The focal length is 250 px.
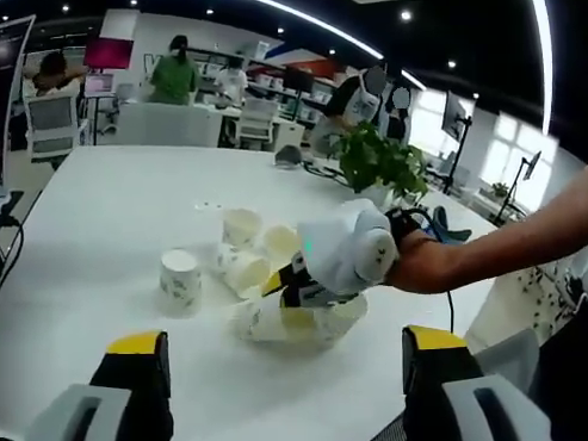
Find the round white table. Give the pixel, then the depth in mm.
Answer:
[112, 204], 503 mm

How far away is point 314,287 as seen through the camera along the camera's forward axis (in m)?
0.274

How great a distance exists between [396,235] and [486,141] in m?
5.386

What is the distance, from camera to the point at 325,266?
0.638ft

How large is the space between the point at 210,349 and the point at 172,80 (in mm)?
2227

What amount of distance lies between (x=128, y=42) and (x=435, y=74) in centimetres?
517.4

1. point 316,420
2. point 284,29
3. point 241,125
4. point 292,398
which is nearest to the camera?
point 316,420

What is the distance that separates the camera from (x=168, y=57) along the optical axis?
1.654 m

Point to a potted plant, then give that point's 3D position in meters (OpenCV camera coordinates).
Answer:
(379, 163), at (0.301, -0.197, 0.832)

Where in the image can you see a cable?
(16, 258)

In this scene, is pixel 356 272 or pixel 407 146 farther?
pixel 407 146

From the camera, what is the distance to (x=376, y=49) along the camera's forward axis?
3789mm

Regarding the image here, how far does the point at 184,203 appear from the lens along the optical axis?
60.6 cm

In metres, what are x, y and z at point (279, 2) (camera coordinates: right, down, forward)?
(-0.174, -3.209, 2.683)

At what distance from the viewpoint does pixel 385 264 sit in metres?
0.174

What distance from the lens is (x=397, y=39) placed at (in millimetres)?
3302

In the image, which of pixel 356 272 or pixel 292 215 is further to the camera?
pixel 292 215

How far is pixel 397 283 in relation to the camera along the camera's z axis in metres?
0.228

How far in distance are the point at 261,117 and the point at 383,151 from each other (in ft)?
7.448

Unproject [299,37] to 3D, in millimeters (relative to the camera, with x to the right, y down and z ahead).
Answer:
(156, -3666, 4089)
